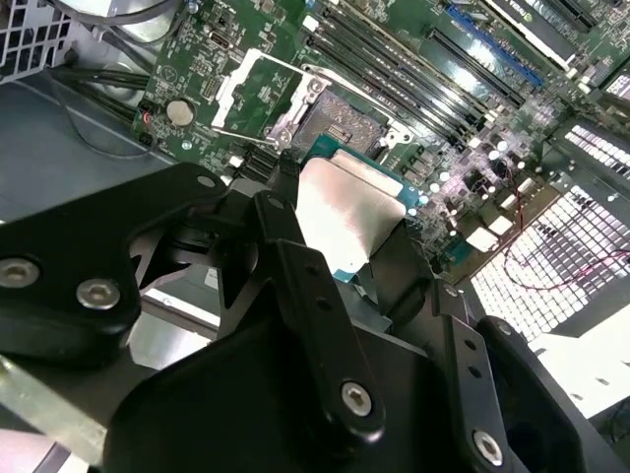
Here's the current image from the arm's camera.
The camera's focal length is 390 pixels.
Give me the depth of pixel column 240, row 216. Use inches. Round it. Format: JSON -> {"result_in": 4}
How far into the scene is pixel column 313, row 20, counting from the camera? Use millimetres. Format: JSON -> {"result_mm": 253}
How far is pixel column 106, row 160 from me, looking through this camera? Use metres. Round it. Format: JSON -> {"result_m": 0.28}
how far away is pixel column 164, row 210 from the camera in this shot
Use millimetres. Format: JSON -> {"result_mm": 88}
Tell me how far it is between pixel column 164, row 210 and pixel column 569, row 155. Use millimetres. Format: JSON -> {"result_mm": 305}
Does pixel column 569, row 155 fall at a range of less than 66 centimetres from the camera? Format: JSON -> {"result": true}
